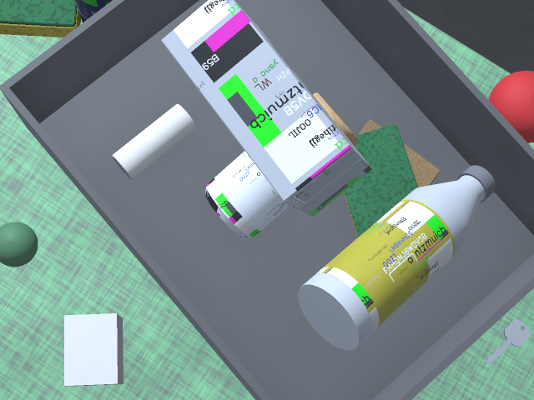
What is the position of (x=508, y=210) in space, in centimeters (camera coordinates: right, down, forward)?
(22.6, 1.0, 88.8)

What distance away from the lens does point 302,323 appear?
33.70 inches

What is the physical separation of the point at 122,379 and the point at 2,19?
34.2 centimetres

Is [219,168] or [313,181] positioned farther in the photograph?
[219,168]

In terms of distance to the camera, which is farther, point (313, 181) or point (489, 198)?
point (489, 198)

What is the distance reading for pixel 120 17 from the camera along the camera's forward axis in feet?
2.648

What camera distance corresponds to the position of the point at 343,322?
0.706 meters

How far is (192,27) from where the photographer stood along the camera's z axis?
71.5cm

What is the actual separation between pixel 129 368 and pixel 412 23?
38.7 cm

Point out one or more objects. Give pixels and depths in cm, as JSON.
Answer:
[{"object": "ball", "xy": [17, 244], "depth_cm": 81.8}, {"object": "key", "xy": [511, 338], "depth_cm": 86.5}]

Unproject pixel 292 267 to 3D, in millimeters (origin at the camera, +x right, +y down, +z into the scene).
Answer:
(23, 62, 865)

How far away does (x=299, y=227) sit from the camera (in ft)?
2.864

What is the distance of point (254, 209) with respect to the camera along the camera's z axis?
2.612 ft

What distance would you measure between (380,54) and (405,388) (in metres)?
0.316

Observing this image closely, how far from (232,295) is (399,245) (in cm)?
19.2

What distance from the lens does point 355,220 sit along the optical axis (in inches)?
32.31

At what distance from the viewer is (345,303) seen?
69.4cm

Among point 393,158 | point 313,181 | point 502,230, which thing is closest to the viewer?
point 313,181
